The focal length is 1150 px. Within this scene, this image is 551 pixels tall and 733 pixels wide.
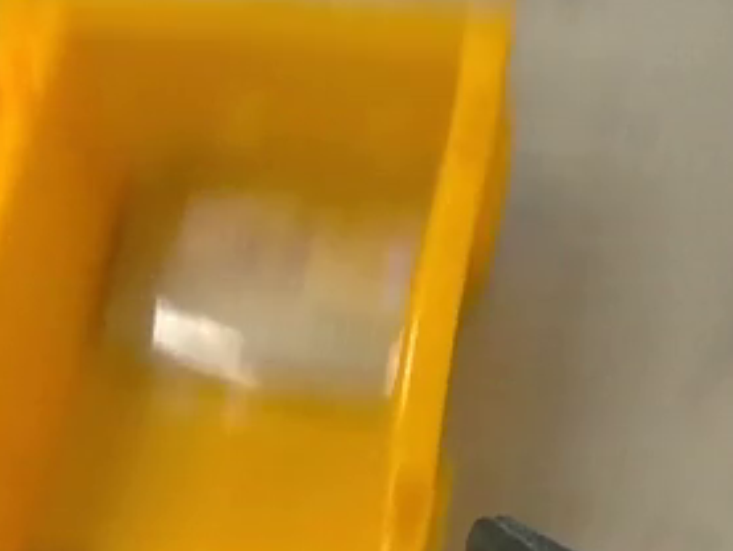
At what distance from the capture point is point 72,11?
0.299 m

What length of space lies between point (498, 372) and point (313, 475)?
59 millimetres

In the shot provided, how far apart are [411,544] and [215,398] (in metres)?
0.109

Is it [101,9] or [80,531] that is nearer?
[101,9]

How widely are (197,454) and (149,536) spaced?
0.027 meters

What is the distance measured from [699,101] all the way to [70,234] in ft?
0.615

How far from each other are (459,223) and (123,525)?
13.0cm

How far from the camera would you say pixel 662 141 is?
363 mm

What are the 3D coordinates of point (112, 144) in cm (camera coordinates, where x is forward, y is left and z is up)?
(32.8, 7.3, 3.7)

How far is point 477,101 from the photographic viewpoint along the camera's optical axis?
282 mm

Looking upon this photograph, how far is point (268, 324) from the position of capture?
0.331 metres

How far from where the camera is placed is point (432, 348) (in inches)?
10.14

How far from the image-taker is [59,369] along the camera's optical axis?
0.319m

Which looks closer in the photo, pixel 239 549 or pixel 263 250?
pixel 239 549

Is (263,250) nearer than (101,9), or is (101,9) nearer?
(101,9)

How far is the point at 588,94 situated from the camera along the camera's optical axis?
1.222 feet

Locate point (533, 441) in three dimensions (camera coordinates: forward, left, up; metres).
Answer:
(0.324, -0.044, -0.046)

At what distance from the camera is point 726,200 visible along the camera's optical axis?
1.157ft

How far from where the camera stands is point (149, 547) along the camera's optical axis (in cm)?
31.5

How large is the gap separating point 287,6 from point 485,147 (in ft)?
0.193

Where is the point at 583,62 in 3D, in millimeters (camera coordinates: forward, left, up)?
(378, -62, 63)
